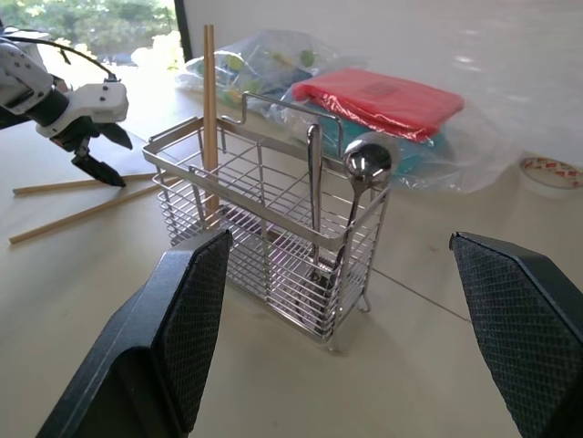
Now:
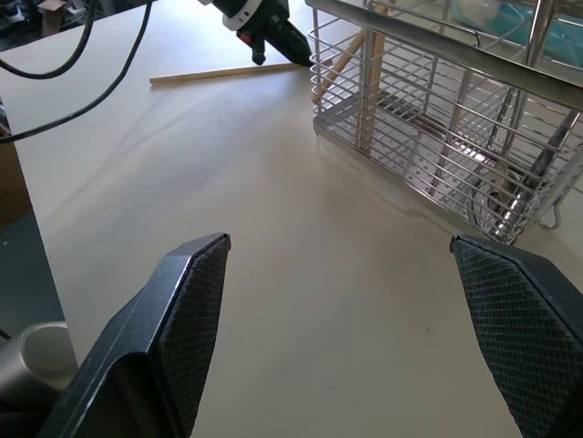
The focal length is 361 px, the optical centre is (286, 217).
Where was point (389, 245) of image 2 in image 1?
[240, 350]
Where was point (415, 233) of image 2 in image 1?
[262, 335]
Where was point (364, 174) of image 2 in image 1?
hidden
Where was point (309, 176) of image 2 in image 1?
hidden
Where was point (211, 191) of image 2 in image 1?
[72, 324]
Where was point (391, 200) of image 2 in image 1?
[241, 307]
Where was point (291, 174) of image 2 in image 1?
hidden
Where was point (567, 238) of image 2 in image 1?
[377, 317]
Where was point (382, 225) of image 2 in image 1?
[234, 333]
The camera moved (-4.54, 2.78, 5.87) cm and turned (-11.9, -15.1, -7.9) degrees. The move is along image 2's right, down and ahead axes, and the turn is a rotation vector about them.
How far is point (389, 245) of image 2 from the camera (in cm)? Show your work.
Match in image 1: (240, 350)
Lens distortion: small
Corrected for the turn = (240, 350) rotated by (11.9, 15.1, 7.9) degrees = (324, 269)
Shift in x = 324 - 389 = -65 px
Pixels from centre = 324 - 286 = 38 px
Depth = (focal length * move right - pixels from centre * move ahead) / shift = (361 * (-4.54) - 38 * 5.87) / (-65) = (-1638.94 - 223.06) / (-65) = -1862 / (-65) = 28.6 cm
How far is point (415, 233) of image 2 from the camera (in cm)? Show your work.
Match in image 1: (262, 335)
Lens distortion: small
Corrected for the turn = (262, 335) rotated by (11.9, 15.1, 7.9) degrees = (347, 259)
Shift in x = 347 - 415 = -68 px
Pixels from centre = 347 - 286 = 61 px
Depth = (focal length * move right - pixels from centre * move ahead) / shift = (361 * (-4.54) - 61 * 5.87) / (-68) = (-1638.94 - 358.07) / (-68) = -1997.01 / (-68) = 29.4 cm
